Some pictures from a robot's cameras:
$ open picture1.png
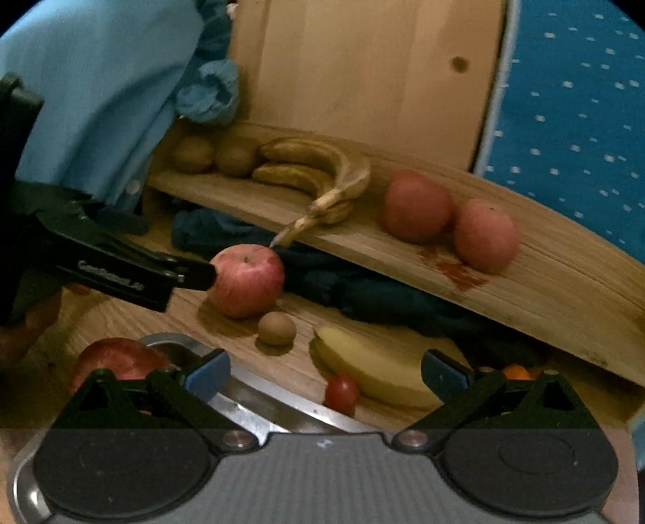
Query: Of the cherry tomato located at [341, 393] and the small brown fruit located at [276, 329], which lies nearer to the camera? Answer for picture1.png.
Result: the cherry tomato
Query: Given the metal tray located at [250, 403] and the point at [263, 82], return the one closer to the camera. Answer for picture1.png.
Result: the metal tray located at [250, 403]
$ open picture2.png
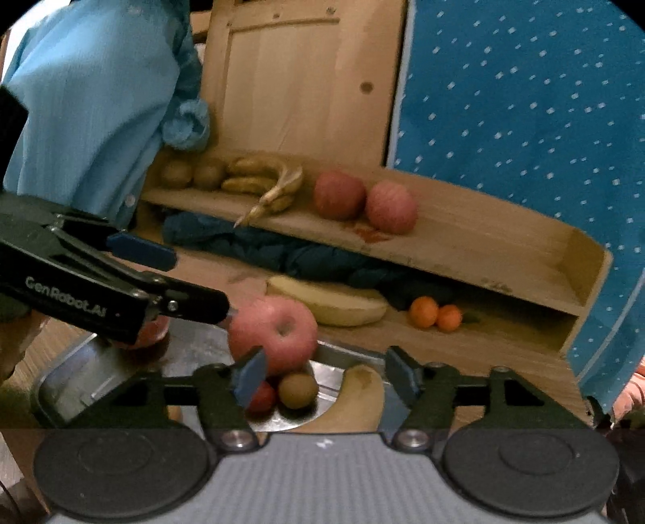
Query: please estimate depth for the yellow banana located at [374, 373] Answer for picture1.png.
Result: 0.188 meters
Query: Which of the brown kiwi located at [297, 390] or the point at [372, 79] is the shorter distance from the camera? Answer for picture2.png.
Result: the brown kiwi located at [297, 390]
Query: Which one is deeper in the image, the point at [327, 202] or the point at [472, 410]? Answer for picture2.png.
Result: the point at [327, 202]
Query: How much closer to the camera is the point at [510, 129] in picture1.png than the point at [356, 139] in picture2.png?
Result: 0.149 meters
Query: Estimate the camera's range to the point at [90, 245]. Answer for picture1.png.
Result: 0.102 meters
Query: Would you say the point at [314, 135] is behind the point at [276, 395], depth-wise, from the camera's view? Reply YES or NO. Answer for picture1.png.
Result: YES
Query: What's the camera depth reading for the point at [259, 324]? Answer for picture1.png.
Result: 0.226 meters
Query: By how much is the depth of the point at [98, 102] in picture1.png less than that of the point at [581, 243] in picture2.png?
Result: 0.069 meters
